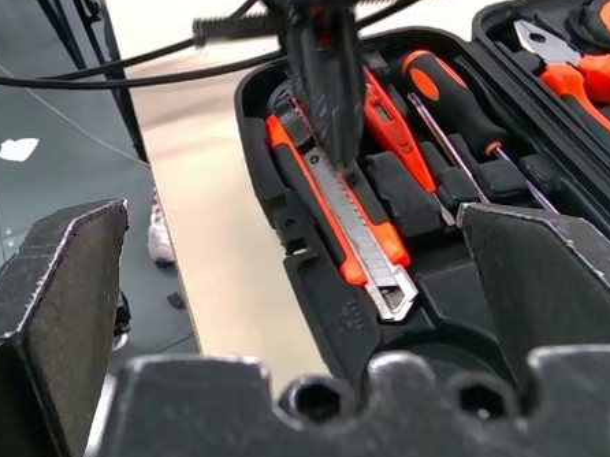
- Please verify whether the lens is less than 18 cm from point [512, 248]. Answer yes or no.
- yes
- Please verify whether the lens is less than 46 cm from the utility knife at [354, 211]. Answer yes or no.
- yes
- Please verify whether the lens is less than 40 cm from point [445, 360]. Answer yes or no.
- yes
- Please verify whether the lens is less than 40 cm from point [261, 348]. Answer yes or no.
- yes
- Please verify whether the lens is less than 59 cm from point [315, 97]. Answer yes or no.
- yes
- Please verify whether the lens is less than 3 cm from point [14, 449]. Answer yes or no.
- no
